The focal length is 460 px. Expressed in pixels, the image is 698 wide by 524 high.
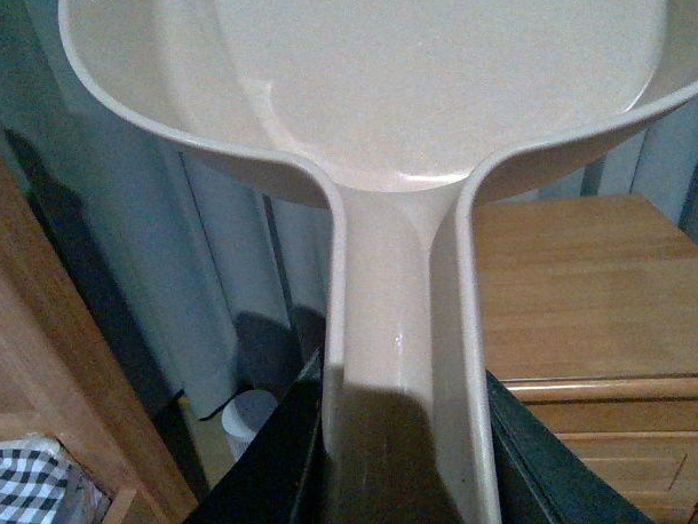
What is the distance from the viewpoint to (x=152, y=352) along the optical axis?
40.46 inches

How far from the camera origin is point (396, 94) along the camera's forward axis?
172 millimetres

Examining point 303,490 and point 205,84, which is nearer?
point 303,490

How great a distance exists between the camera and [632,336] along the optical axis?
1.620 feet

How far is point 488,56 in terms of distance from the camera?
0.168 m

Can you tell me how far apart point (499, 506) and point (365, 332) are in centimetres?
3.8

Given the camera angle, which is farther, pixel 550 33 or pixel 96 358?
pixel 96 358

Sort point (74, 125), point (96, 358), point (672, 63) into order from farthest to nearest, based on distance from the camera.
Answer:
point (74, 125), point (96, 358), point (672, 63)

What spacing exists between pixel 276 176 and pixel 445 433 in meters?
0.064

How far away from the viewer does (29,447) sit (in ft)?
1.607

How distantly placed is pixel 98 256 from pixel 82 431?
49.1cm

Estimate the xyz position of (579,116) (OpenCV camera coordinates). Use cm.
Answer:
(8.1, -5.1, 16.0)

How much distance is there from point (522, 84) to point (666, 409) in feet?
1.493

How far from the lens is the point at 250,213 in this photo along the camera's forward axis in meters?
0.799

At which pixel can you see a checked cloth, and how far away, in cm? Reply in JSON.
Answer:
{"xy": [20, 490], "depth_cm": 46.0}

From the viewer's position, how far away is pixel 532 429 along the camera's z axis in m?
0.076

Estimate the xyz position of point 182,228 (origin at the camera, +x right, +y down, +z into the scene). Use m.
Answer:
(-0.311, -0.063, 0.855)

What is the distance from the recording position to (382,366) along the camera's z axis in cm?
9.1
